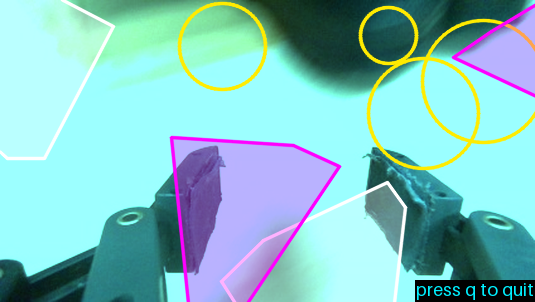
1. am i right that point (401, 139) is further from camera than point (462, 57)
No
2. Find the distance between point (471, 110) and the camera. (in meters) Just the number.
0.178
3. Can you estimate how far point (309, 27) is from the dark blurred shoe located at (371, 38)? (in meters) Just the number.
0.042
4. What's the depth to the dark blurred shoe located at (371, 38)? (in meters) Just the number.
0.151
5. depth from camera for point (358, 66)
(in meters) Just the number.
0.170
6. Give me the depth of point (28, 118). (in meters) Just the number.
0.169
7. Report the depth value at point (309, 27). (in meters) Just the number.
0.173
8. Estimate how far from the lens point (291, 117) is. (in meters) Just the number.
0.173
